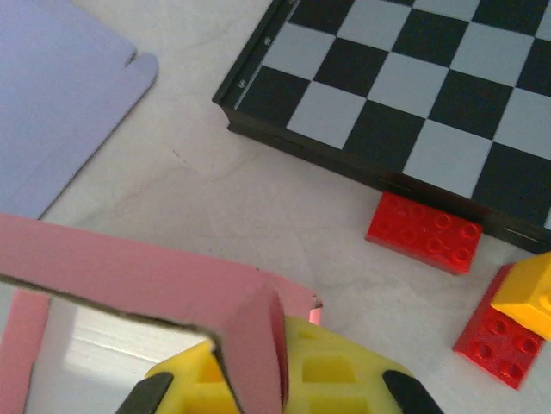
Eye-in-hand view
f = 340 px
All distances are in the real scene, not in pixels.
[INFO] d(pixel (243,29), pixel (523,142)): 24.0 cm
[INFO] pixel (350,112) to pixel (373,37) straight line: 6.1 cm
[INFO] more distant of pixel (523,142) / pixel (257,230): pixel (257,230)
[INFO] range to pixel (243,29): 30.6 cm
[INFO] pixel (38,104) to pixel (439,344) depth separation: 10.3 cm
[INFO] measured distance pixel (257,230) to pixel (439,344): 14.0 cm
